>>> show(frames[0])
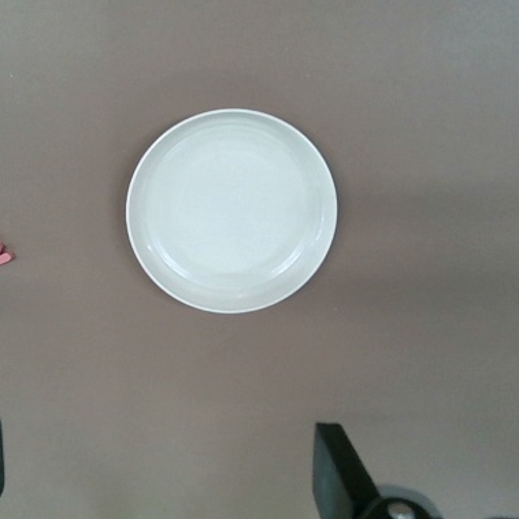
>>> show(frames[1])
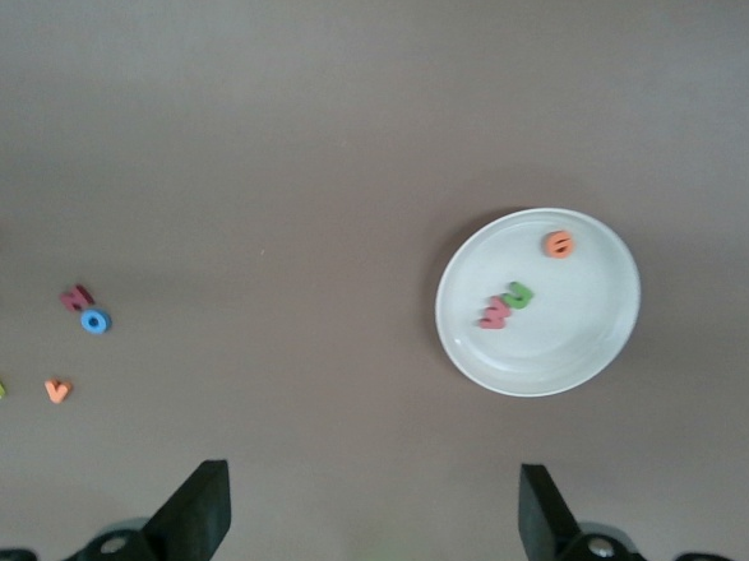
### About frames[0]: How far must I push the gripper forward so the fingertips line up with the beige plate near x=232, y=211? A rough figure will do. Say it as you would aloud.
Three hundred sixty-four millimetres.

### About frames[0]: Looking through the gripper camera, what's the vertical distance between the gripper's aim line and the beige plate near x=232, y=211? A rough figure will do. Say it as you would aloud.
Up: forty-seven millimetres.

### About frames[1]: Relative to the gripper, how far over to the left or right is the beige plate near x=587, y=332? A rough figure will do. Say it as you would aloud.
Right: one hundred ninety-seven millimetres.

